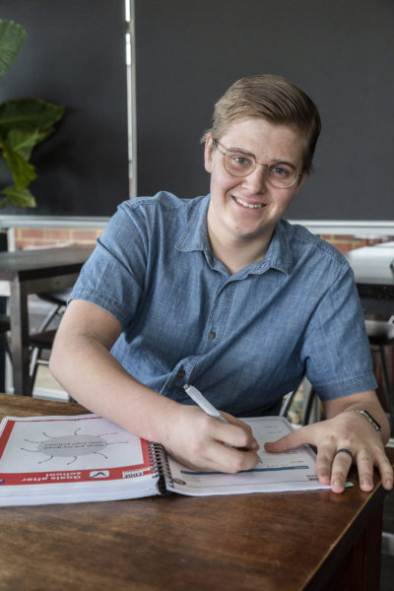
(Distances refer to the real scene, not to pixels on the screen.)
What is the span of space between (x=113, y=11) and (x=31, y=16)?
22.0 inches

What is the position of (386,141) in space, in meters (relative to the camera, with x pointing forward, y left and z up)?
(2.88, -0.89, 0.72)

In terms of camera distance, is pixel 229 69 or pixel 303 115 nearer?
pixel 303 115

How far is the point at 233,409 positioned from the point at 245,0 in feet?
8.34

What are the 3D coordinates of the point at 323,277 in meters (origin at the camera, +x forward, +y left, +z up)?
(1.27, -0.26, 0.04)

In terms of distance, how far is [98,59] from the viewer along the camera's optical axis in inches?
137

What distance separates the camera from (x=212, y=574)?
1.86 feet

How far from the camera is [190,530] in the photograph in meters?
0.65

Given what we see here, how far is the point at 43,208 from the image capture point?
12.2 feet

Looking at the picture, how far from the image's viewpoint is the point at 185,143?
3318mm

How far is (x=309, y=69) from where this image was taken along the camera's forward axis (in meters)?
3.00

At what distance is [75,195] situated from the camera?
361cm

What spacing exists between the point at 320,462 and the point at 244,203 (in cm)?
56

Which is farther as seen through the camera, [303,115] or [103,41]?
[103,41]

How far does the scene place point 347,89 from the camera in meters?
2.93

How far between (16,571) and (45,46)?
3.57m

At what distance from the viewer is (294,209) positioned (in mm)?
3072

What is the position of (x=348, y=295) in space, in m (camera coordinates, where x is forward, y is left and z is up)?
(1.25, -0.31, 0.00)

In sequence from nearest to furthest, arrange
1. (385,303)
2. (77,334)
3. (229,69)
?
1. (77,334)
2. (385,303)
3. (229,69)

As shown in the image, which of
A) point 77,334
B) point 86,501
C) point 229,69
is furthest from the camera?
point 229,69

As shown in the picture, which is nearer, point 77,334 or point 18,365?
point 77,334

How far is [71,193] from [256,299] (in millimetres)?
2583

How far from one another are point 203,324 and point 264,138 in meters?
0.39
